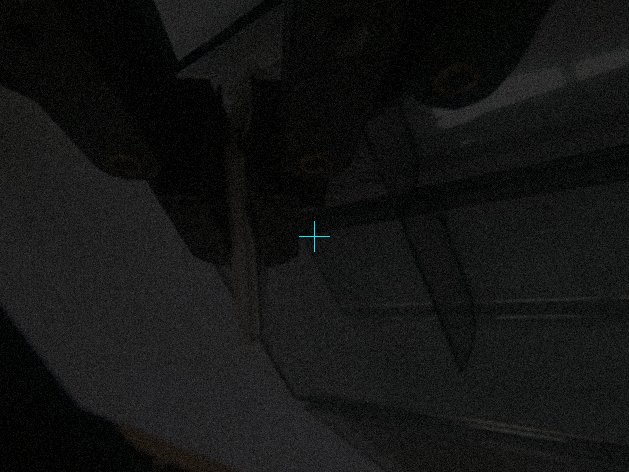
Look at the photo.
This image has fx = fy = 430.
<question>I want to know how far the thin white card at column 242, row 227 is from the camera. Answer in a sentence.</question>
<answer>Its depth is about 9.7 cm.</answer>
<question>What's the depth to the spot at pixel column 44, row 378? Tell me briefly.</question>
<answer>Maybe 102.5 cm.</answer>
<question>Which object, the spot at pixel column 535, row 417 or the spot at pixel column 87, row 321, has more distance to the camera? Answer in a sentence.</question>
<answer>The spot at pixel column 87, row 321 lies farther out.</answer>
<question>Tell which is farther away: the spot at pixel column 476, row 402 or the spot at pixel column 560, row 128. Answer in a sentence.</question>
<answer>The spot at pixel column 476, row 402 is the more distant one.</answer>
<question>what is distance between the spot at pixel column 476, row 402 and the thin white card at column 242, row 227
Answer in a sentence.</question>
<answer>That's roughly 9.2 cm.</answer>
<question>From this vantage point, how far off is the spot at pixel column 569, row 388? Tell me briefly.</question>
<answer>12.8 cm, roughly.</answer>
